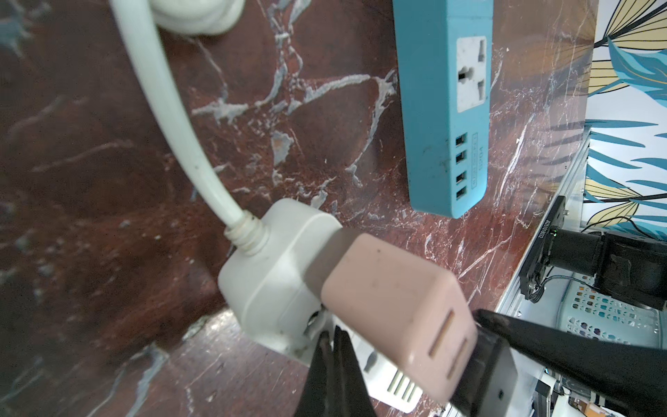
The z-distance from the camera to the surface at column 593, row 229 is 66.1 centimetres.
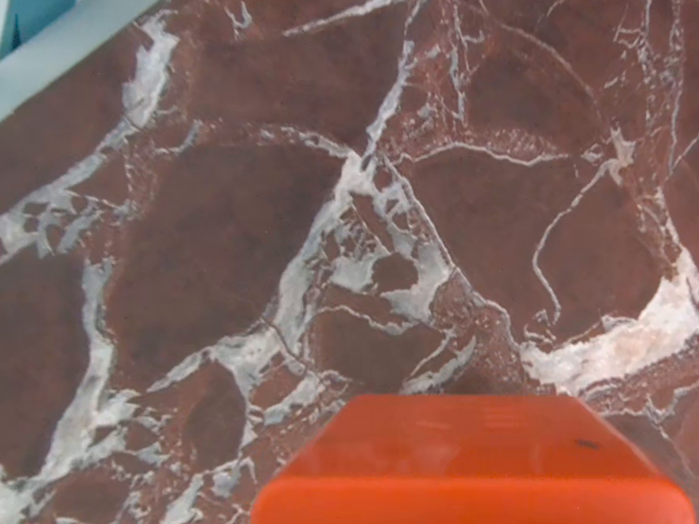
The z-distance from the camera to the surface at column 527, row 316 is 16.6 centimetres.
